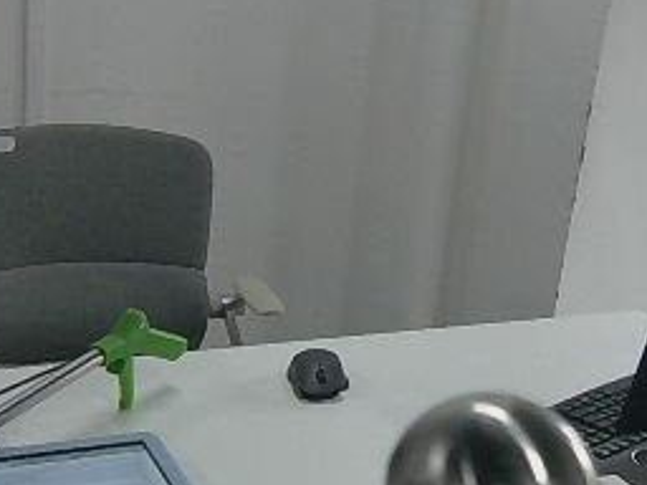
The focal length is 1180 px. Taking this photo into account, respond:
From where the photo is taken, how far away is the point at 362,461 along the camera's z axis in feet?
4.136

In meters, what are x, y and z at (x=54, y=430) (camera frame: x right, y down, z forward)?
(-0.286, 0.201, 1.261)

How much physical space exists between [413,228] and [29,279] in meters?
1.037

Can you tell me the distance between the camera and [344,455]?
1.271 m

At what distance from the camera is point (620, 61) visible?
96.14 inches

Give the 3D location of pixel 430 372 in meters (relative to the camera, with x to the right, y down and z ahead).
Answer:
(0.142, 0.172, 1.541)

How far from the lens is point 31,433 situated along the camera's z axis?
1.247m

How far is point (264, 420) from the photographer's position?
1.342 metres

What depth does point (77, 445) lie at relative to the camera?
117.1cm

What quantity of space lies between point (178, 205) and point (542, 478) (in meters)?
2.234

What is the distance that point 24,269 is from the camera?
221.9cm

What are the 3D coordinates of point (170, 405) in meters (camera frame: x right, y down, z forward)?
(-0.175, 0.188, 1.357)

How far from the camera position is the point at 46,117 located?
2.652m

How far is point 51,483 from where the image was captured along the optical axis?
3.616 feet
